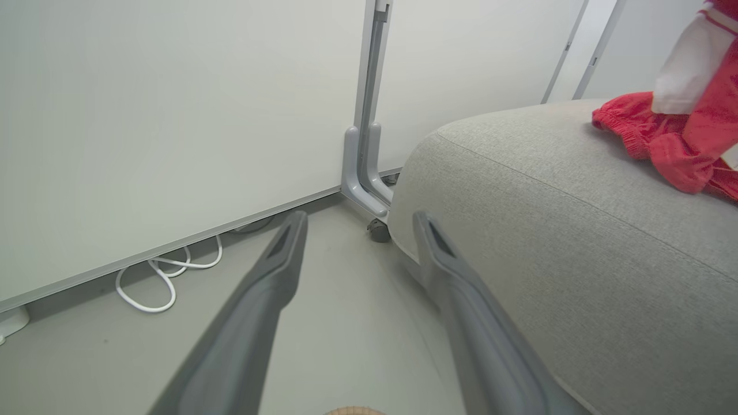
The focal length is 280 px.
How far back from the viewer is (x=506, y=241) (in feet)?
1.177

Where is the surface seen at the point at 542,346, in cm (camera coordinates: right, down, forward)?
(22.1, 18.9, 35.2)

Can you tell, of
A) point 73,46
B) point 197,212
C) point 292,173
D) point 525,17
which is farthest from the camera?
point 525,17

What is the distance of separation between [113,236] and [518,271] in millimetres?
621

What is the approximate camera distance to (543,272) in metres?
0.330

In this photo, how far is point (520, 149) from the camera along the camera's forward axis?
380mm

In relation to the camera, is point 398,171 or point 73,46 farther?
point 398,171

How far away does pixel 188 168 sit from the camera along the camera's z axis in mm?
481

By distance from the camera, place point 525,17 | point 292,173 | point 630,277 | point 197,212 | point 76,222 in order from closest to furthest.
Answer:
point 630,277 < point 76,222 < point 197,212 < point 292,173 < point 525,17

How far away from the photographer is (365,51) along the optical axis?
605 mm

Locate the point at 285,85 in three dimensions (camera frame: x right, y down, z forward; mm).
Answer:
(-156, -214, 526)

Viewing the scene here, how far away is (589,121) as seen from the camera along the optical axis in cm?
47.5

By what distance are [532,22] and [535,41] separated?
8.8cm

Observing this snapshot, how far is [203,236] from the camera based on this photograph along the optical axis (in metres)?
0.563

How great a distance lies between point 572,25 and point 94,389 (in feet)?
5.665

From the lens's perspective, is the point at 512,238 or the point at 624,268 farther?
the point at 512,238

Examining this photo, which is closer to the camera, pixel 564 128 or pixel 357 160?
pixel 564 128

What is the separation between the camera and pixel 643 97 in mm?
361

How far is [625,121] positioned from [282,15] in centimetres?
53.9

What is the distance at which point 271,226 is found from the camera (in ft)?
2.328

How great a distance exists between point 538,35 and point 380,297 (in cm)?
106.3

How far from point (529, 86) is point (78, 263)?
1.446 m

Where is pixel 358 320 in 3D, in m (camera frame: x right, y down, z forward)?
(-0.019, 0.228, 0.526)
